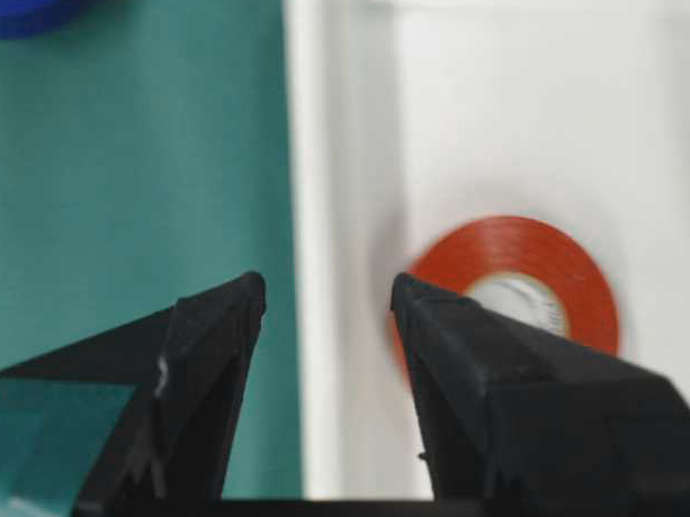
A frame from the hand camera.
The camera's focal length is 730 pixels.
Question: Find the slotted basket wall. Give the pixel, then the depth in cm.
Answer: I can't tell, because I don't see any slotted basket wall.

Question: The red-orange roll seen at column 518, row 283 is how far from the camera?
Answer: 25 centimeters.

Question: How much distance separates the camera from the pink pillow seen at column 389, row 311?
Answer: I can't spot any pink pillow.

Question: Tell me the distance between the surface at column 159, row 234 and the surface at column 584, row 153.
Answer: 15 centimeters.

